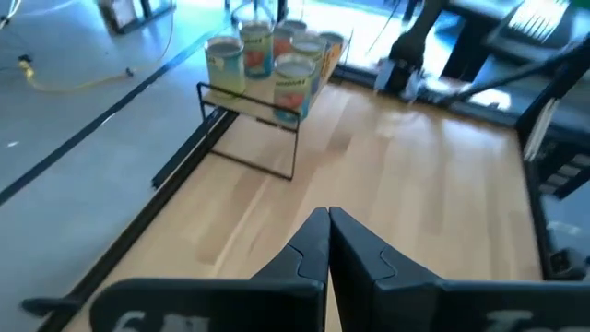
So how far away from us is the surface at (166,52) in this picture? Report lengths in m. 2.470
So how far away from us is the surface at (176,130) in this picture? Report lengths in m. 1.889
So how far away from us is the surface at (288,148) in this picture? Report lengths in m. 0.706
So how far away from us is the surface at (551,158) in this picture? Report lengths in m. 0.831
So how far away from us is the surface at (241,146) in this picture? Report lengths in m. 0.698
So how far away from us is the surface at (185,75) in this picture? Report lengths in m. 2.290
